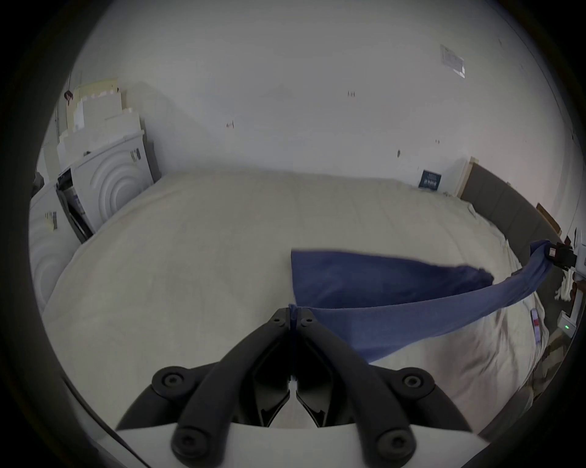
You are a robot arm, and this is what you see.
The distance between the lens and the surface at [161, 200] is 59.9 cm.
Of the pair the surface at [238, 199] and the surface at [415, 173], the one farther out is the surface at [415, 173].
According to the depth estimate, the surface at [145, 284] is 30.0 cm from the camera.
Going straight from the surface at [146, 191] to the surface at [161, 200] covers 23.2 cm.
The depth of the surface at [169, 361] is 19.2 cm.
